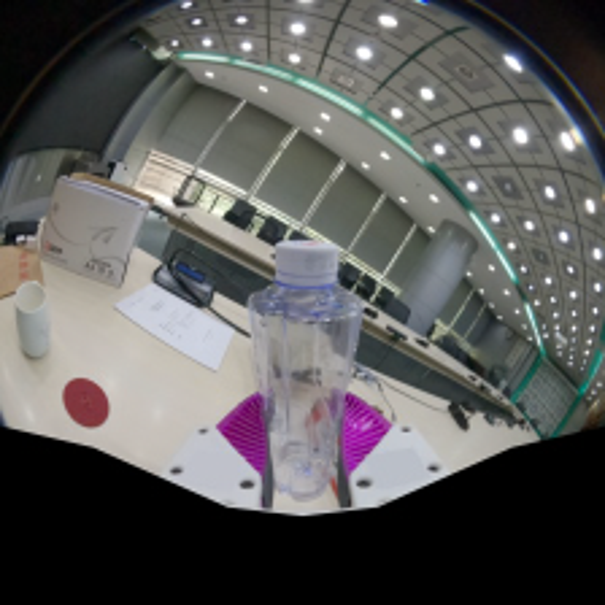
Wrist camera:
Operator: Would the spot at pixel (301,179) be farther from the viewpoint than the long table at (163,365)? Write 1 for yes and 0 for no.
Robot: 1
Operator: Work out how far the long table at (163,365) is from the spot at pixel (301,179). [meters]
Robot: 5.258m.
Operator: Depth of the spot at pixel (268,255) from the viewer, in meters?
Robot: 2.079m.
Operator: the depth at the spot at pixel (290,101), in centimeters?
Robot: 291.8cm.
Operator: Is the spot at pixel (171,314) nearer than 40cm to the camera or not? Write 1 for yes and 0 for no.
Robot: 0
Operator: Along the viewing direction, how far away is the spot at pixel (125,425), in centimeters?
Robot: 22.8cm.
